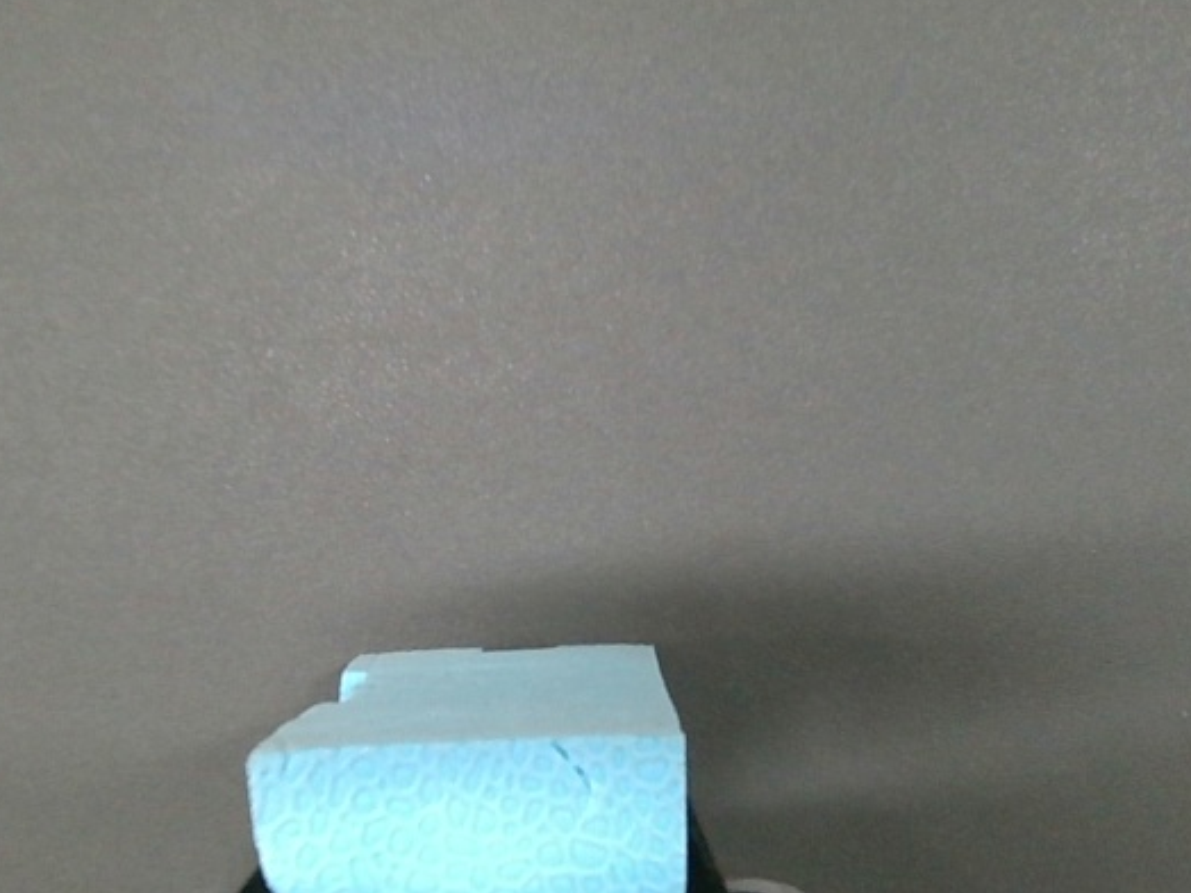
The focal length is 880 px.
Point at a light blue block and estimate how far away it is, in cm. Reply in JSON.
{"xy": [471, 821], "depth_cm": 11.7}
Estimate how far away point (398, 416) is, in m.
0.172
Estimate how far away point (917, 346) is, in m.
0.169
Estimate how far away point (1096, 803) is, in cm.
17.4
